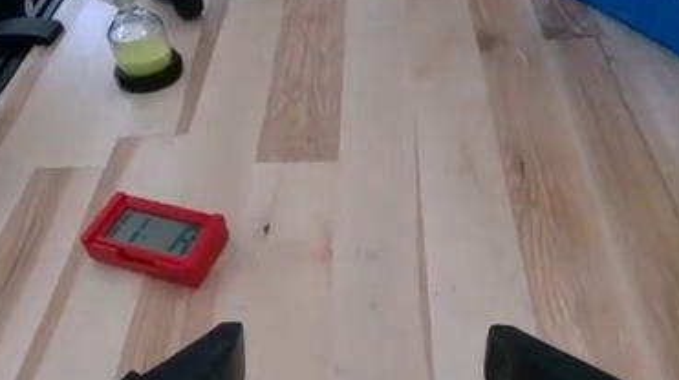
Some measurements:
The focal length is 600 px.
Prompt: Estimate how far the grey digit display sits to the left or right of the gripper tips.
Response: 8.3 centimeters left

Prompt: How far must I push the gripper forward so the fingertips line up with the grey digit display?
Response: ~17.8 centimeters

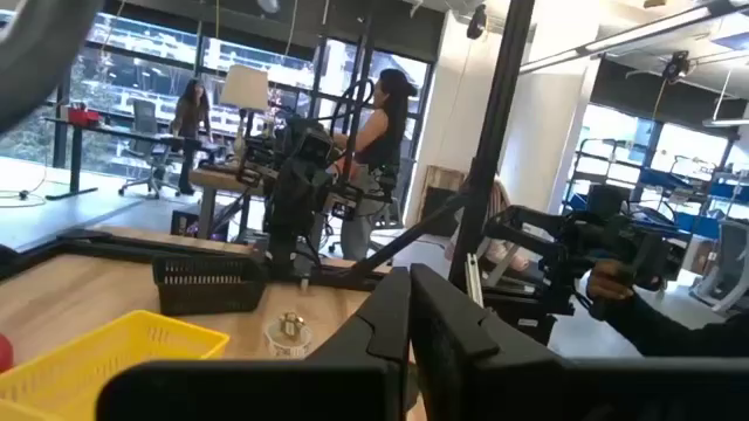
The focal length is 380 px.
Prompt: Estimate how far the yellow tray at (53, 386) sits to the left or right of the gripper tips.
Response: 28.0 centimeters left

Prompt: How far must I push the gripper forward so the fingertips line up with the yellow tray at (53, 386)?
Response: ~14.7 centimeters

